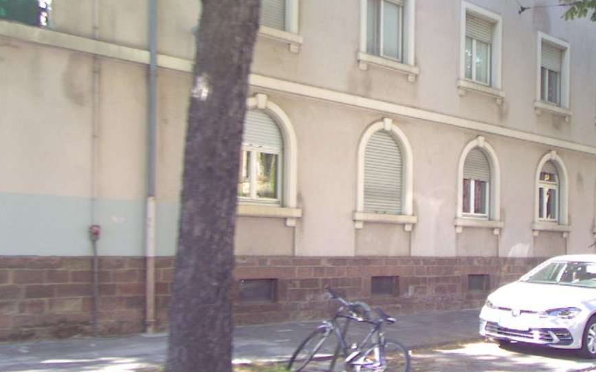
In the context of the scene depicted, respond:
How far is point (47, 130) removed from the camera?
383 inches

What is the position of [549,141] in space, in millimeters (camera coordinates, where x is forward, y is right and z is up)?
(17275, 6501, 1103)

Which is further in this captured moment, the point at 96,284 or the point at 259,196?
the point at 259,196

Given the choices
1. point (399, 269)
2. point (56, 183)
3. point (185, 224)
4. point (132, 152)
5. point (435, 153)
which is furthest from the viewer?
point (435, 153)

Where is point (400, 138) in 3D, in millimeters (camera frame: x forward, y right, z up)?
(14019, 2127, 929)

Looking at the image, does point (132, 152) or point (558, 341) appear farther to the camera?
point (132, 152)

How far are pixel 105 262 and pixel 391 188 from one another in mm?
6236

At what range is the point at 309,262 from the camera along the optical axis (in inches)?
484

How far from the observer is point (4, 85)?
944cm

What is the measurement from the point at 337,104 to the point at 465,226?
174 inches

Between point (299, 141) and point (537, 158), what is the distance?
7.56 metres

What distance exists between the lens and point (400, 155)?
46.2 ft

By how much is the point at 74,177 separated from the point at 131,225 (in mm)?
1056

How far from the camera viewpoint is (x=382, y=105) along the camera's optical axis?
13.6m

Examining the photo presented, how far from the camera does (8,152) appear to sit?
9380 millimetres

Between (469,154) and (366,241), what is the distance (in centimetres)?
386

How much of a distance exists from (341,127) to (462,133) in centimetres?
361

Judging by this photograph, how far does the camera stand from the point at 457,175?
590 inches

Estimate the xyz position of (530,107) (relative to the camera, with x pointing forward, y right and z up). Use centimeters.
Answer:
(1682, 579, 188)

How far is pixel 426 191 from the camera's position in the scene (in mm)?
14391

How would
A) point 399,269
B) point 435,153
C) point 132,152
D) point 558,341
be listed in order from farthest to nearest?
1. point 435,153
2. point 399,269
3. point 132,152
4. point 558,341

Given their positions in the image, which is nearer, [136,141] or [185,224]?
[185,224]

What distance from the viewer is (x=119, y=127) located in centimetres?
1034
